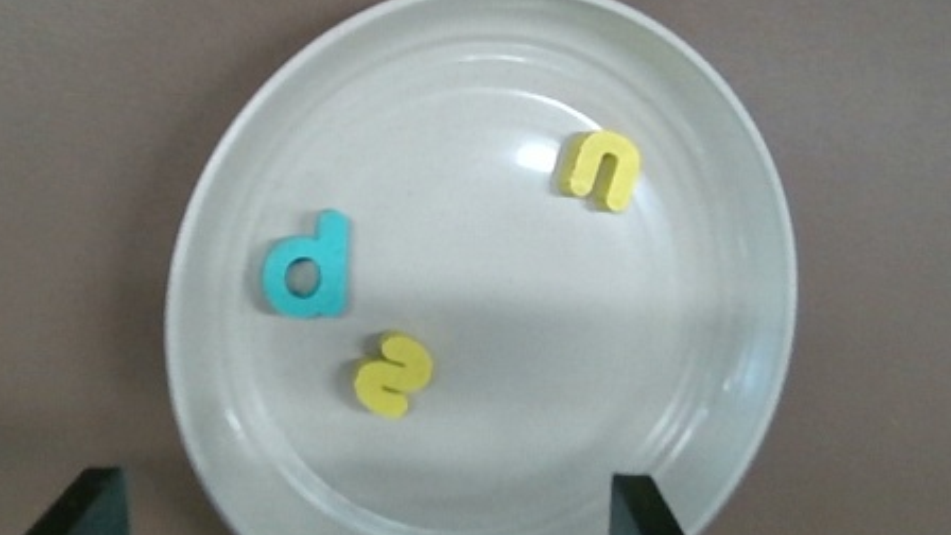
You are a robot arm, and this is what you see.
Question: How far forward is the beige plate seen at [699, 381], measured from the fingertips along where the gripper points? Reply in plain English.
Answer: 4.4 in ahead.

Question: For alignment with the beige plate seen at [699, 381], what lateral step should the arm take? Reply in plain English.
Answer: Roughly 4.1 in to the right.

